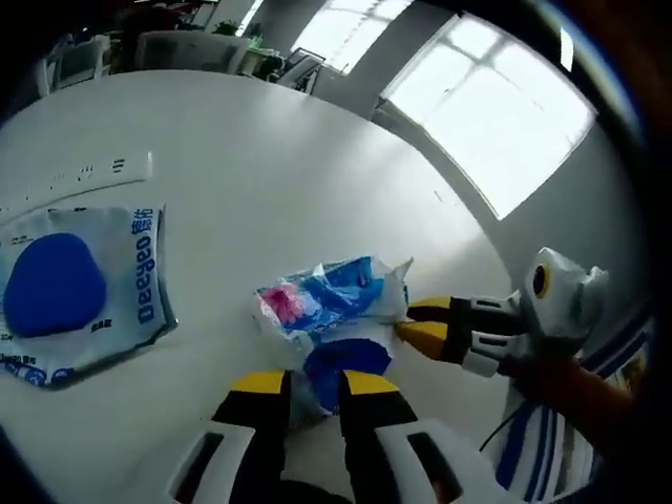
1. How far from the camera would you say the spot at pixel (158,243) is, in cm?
13.5 centimeters.
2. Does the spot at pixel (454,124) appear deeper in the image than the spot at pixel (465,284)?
Yes.
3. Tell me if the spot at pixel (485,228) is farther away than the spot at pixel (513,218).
Yes.
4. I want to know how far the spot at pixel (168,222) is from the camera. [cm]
15.2 centimeters.
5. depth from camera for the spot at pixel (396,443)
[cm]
4.9 centimeters.
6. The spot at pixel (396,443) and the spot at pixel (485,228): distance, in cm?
193.6 centimeters.
